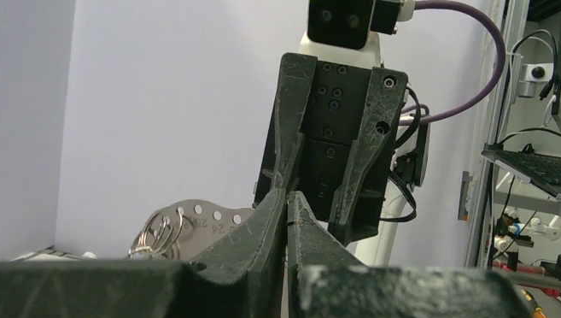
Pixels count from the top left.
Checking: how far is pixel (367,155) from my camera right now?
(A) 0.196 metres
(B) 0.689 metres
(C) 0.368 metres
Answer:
A
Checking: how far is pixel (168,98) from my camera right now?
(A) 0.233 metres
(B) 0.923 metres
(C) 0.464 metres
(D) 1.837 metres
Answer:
B
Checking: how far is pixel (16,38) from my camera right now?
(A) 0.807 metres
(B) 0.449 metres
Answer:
A
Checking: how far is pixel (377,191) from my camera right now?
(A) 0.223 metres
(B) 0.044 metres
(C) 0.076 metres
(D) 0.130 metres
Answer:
A
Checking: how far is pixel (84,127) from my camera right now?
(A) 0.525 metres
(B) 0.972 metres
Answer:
B
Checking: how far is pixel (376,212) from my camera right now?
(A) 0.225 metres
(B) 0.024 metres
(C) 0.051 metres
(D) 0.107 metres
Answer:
A
